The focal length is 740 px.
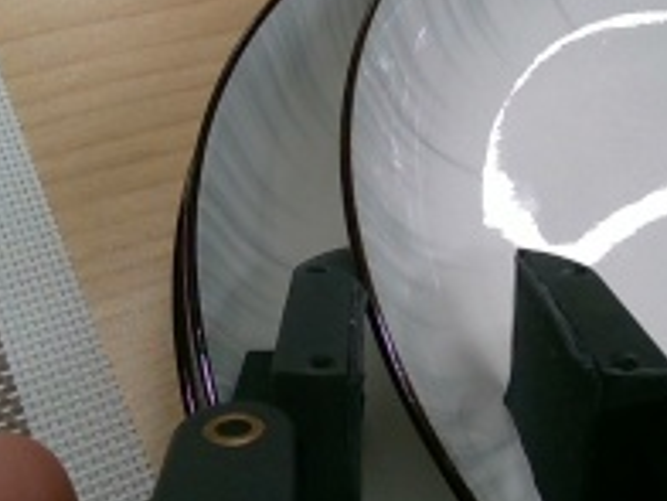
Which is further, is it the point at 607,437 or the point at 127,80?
the point at 127,80

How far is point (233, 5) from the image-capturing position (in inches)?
6.88

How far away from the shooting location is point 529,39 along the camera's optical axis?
0.523 ft

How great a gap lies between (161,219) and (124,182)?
11mm

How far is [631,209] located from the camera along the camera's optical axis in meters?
0.15

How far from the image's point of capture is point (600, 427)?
6.9 cm

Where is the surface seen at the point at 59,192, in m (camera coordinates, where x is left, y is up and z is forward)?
(0.050, 0.011, 0.139)

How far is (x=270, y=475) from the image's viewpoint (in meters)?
0.06

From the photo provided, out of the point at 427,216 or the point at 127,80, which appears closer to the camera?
the point at 427,216

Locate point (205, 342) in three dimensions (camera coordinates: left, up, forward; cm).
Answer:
(1.5, -1.1, 8.8)

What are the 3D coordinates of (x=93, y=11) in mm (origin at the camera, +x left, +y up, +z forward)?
(51, 51, 163)

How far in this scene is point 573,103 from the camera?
0.16 metres

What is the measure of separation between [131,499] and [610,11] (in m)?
0.14

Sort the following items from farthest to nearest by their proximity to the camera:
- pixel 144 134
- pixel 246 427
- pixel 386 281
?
pixel 144 134 > pixel 386 281 > pixel 246 427

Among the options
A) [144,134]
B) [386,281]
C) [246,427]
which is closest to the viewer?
[246,427]

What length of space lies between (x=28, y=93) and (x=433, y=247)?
0.281ft

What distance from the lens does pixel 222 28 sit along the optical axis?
0.17 m

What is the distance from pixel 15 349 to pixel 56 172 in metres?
0.04

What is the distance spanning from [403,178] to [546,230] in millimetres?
35

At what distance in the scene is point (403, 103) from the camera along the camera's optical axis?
4.95 inches

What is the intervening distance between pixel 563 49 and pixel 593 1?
0.01m

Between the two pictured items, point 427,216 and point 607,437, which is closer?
point 607,437

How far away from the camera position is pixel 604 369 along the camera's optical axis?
0.07m
